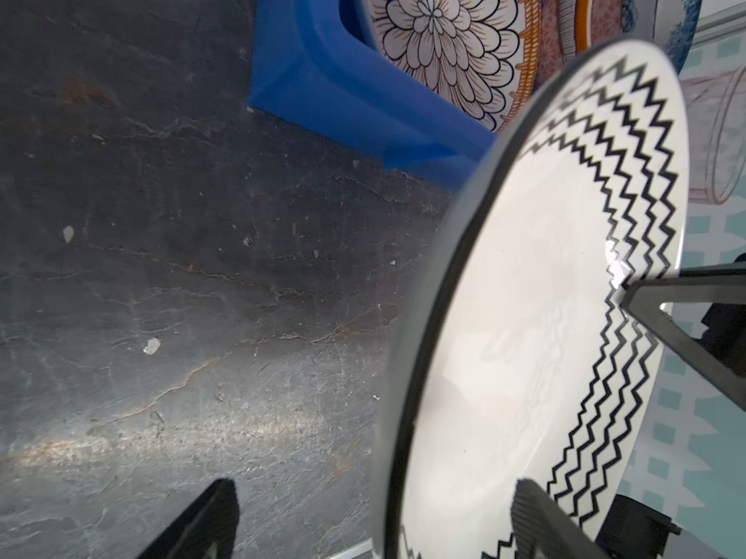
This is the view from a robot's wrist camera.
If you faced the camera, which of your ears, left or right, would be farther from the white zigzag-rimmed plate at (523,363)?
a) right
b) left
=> a
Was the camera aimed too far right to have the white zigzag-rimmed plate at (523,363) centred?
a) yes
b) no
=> b
